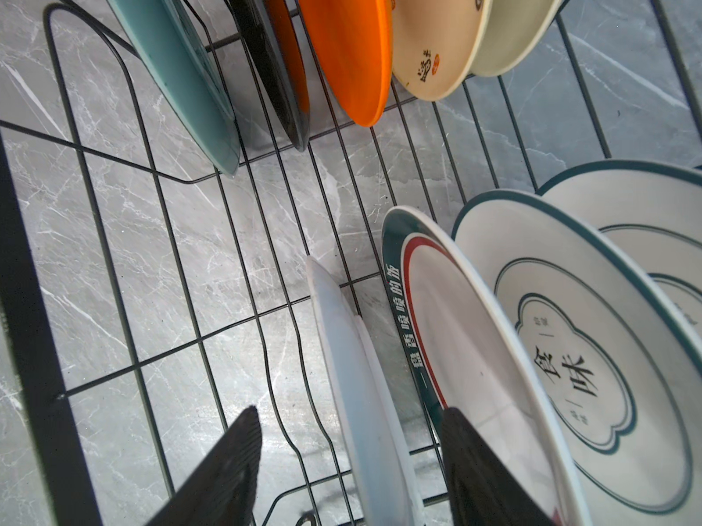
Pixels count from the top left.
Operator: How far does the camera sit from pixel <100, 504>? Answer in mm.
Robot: 281 mm
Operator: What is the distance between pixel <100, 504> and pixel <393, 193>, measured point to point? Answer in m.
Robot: 0.377 m
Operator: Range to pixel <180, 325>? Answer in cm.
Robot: 27.3 cm
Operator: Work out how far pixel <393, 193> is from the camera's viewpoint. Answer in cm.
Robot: 25.5 cm
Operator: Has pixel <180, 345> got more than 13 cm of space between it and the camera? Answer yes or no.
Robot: yes
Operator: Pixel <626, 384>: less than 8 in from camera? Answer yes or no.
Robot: yes
